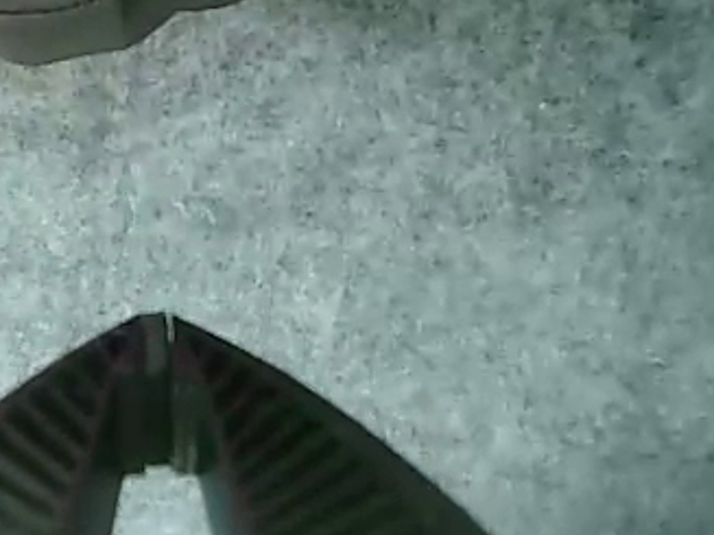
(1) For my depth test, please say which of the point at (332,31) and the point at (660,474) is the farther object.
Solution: the point at (660,474)
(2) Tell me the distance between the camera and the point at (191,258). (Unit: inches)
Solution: roughly 7.0 inches
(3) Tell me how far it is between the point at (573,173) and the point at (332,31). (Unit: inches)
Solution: roughly 1.9 inches
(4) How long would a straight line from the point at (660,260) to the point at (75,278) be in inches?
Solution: roughly 4.1 inches
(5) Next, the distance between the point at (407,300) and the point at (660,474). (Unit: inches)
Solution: roughly 2.3 inches
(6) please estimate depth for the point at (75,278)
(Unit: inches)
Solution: roughly 6.9 inches
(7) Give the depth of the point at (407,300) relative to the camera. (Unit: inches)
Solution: roughly 7.2 inches
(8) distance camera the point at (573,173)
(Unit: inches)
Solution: roughly 7.0 inches
